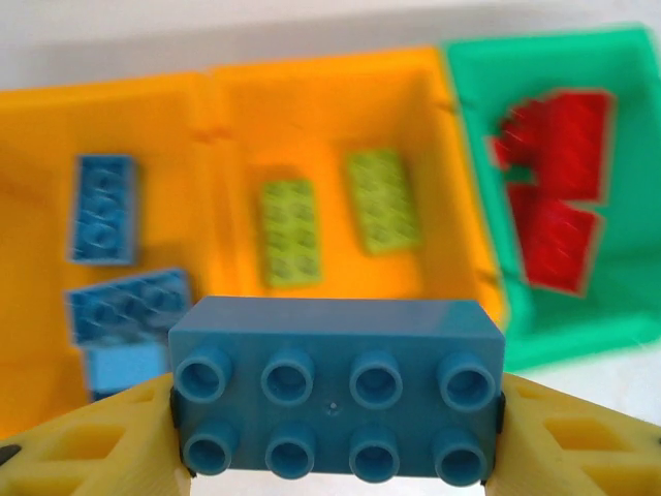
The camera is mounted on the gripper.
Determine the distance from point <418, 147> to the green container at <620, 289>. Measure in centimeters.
15.9 cm.
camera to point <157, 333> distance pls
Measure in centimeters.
22.1 cm.
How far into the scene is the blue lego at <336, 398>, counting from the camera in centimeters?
7.7 cm.
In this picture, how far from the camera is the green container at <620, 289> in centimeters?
25.5 cm.
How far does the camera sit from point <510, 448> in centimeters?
7.5 cm.
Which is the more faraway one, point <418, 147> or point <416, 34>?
Point <416, 34>.
